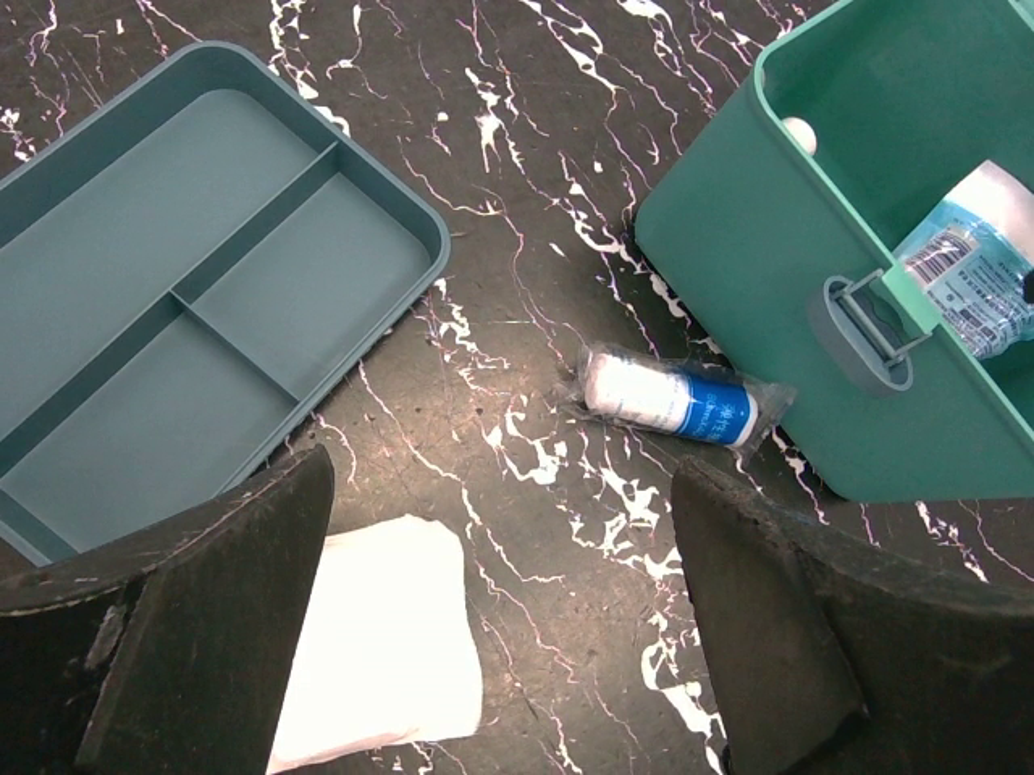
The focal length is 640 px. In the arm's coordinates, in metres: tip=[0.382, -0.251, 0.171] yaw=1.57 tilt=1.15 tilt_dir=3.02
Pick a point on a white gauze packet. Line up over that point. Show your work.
White gauze packet: pixel (380, 645)
Going straight down, the gripper lands at: (418, 513)
Offset right in the image ≈ -0.014 m
Offset up in the image ≈ -0.057 m
Image right, in the arm's axes = (cos(yaw), sin(yaw)) = (cos(1.57), sin(1.57)) = (0.001, 1.000)
Image up, in the arm's axes = (-sin(yaw), cos(yaw)) = (-1.000, 0.001)
Move = offset right · image right + offset up · image up = -0.014 · (0.001, 1.000) + (-0.057) · (-1.000, 0.001) = (0.057, -0.014) m
Goal = tip + move = (0.382, -0.251) + (0.057, -0.014) = (0.439, -0.265) m
Distance to move = √(0.057² + (-0.014)²) = 0.059 m
Already lined up (within 0.02 m)? 0.059 ≥ 0.02, so no
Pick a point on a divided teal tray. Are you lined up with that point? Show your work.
Divided teal tray: pixel (194, 325)
Going straight down, the gripper lands at: (418, 513)
Offset right in the image ≈ -0.105 m
Offset up in the image ≈ 0.081 m
Image right, in the arm's axes = (cos(yaw), sin(yaw)) = (cos(1.57), sin(1.57)) = (0.001, 1.000)
Image up, in the arm's axes = (-sin(yaw), cos(yaw)) = (-1.000, 0.001)
Move = offset right · image right + offset up · image up = -0.105 · (0.001, 1.000) + 0.081 · (-1.000, 0.001) = (-0.081, -0.105) m
Goal = tip + move = (0.382, -0.251) + (-0.081, -0.105) = (0.301, -0.356) m
Distance to move = √((-0.081)² + (-0.105)²) = 0.133 m
Lined up (within 0.02 m)? 0.133 ≥ 0.02, so no
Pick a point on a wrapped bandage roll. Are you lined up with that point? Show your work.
Wrapped bandage roll: pixel (671, 396)
Going straight down, the gripper lands at: (418, 513)
Offset right in the image ≈ 0.114 m
Offset up in the image ≈ 0.056 m
Image right, in the arm's axes = (cos(yaw), sin(yaw)) = (cos(1.57), sin(1.57)) = (0.001, 1.000)
Image up, in the arm's axes = (-sin(yaw), cos(yaw)) = (-1.000, 0.001)
Move = offset right · image right + offset up · image up = 0.114 · (0.001, 1.000) + 0.056 · (-1.000, 0.001) = (-0.056, 0.114) m
Goal = tip + move = (0.382, -0.251) + (-0.056, 0.114) = (0.326, -0.137) m
Distance to move = √((-0.056)² + 0.114²) = 0.127 m
Lined up (within 0.02 m)? 0.127 ≥ 0.02, so no
